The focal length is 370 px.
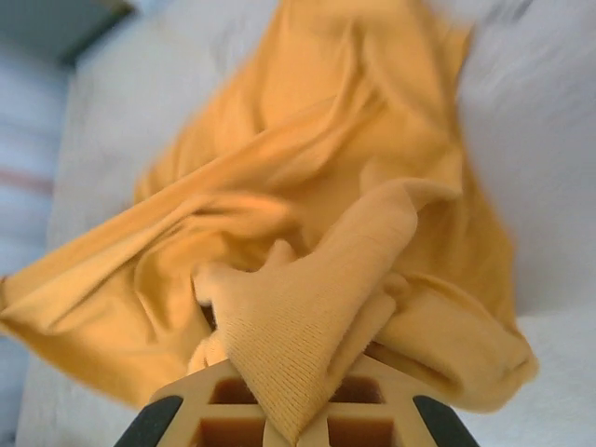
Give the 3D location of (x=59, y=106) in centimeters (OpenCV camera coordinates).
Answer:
(-52.2, -25.3, 80.1)

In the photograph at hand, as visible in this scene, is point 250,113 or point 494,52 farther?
point 250,113

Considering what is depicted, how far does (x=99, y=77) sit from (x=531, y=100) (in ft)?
2.36

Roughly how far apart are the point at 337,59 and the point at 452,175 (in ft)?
0.54

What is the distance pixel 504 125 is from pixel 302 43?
216 millimetres

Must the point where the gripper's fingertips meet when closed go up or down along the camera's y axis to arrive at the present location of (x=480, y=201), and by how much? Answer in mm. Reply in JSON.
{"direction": "up", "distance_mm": 48}

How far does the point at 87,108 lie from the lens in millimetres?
698

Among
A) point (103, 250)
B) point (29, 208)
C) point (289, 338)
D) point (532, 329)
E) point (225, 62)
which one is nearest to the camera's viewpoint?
point (289, 338)

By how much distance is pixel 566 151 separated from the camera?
238 millimetres

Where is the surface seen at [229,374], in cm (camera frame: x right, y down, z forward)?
(-1.3, 3.1, 7.3)

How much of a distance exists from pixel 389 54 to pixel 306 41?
10.1 cm

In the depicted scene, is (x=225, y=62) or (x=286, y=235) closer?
(x=286, y=235)

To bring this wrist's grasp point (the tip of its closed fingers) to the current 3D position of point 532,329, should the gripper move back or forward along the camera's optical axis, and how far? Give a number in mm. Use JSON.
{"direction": "forward", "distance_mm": 137}

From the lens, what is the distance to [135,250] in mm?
299

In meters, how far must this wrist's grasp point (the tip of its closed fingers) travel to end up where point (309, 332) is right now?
0.02

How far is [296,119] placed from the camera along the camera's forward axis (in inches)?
13.30

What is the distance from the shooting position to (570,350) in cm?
21.8

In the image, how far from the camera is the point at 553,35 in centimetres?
25.5

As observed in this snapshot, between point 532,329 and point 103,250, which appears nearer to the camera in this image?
point 532,329

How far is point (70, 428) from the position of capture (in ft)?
1.72

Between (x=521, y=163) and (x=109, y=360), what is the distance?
0.37 m

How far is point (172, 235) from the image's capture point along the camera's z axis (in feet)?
1.00

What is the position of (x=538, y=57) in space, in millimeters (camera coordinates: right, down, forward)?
(173, -116, 258)

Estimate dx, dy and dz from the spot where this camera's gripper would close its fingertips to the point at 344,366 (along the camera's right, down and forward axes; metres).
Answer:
(0.009, -0.004, -0.019)

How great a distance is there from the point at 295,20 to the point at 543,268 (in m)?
0.33

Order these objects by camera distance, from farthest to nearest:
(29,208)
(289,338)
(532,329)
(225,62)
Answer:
(29,208) > (225,62) > (532,329) > (289,338)

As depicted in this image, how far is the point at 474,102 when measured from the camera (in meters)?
0.28
